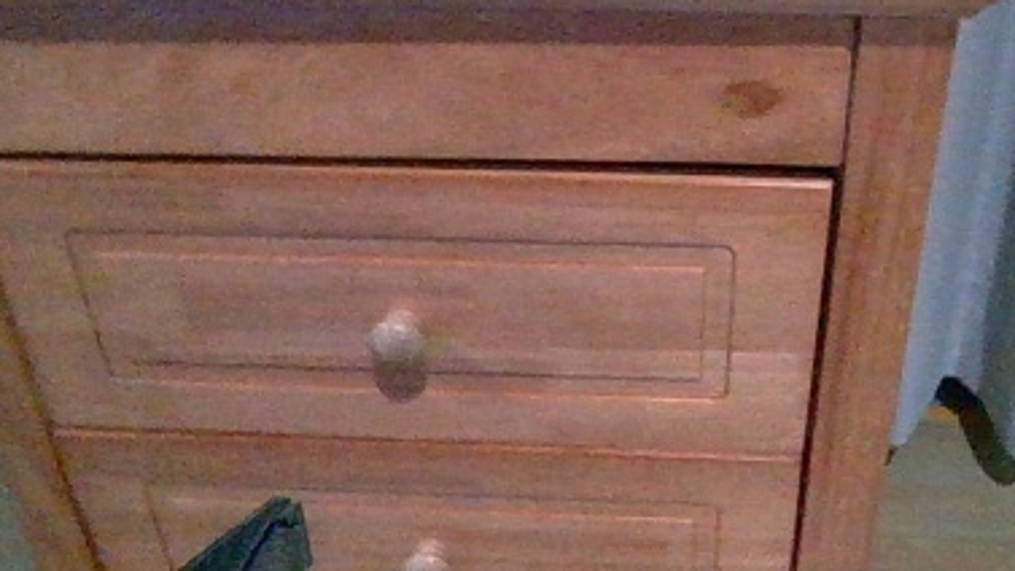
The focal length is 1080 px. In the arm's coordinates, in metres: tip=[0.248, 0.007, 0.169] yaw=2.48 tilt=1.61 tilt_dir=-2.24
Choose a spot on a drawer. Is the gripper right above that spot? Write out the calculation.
Drawer: pixel (402, 313)
Spot straight below the gripper: below the picture
Gap right in the picture ≈ -0.127 m
Gap up in the picture ≈ 0.356 m
Picture right, in the arm's axes = (cos(yaw), sin(yaw)) = (cos(2.48), sin(2.48)) = (-0.789, 0.614)
Picture up, in the arm's axes = (-sin(yaw), cos(yaw)) = (-0.614, -0.789)
Move = gap right × picture right + gap up × picture up = -0.127 × (-0.789, 0.614) + 0.356 × (-0.614, -0.789) = (-0.118, -0.359) m
Target = tip + move = (0.248, 0.007) + (-0.118, -0.359) = (0.130, -0.352) m
Length of the move = √((-0.118)² + (-0.359)²) = 0.378 m
Lined up (within 0.02 m)? 0.378 ≥ 0.02, so no
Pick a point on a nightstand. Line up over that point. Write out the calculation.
Nightstand: pixel (841, 262)
Spot straight below the gripper: below the picture
Gap right in the picture ≈ 0.071 m
Gap up in the picture ≈ 0.342 m
Picture right, in the arm's axes = (cos(yaw), sin(yaw)) = (cos(2.48), sin(2.48)) = (-0.789, 0.614)
Picture up, in the arm's axes = (-sin(yaw), cos(yaw)) = (-0.614, -0.789)
Move = gap right × picture right + gap up × picture up = 0.071 × (-0.789, 0.614) + 0.342 × (-0.614, -0.789) = (-0.266, -0.226) m
Target = tip + move = (0.248, 0.007) + (-0.266, -0.226) = (-0.018, -0.219) m
Length of the move = √((-0.266)² + (-0.226)²) = 0.349 m
Lined up already (within 0.02 m)? 0.349 ≥ 0.02, so no
